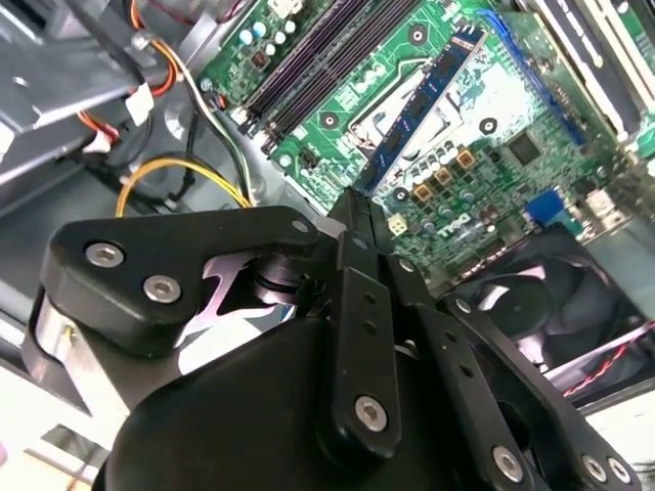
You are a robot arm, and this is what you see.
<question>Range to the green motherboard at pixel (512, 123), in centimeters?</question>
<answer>about 26.6 centimeters</answer>
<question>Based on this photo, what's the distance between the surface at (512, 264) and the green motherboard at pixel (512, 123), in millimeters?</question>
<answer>about 94 millimeters</answer>
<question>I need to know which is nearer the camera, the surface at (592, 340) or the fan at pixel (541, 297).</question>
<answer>the surface at (592, 340)</answer>
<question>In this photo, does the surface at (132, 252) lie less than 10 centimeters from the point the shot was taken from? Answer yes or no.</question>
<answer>yes</answer>
